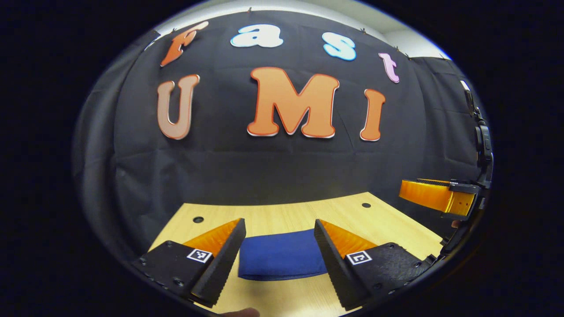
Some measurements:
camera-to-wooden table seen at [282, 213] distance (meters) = 0.613
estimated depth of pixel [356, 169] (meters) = 0.687
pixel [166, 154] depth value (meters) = 0.478
